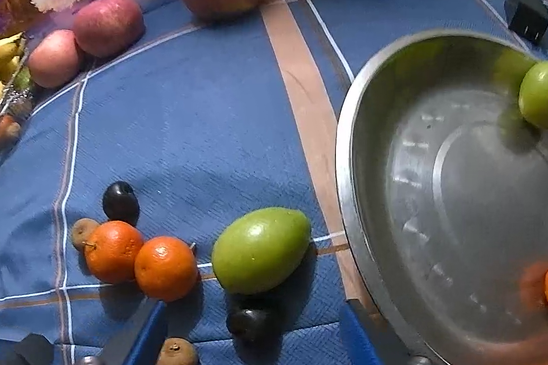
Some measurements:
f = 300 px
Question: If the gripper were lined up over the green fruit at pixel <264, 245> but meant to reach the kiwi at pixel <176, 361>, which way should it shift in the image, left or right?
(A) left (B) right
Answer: A

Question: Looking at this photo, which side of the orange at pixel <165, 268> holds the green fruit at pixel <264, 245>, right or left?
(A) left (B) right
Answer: B

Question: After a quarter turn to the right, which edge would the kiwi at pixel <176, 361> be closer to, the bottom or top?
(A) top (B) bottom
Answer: A

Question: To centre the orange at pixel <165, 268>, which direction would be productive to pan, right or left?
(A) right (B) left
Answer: B

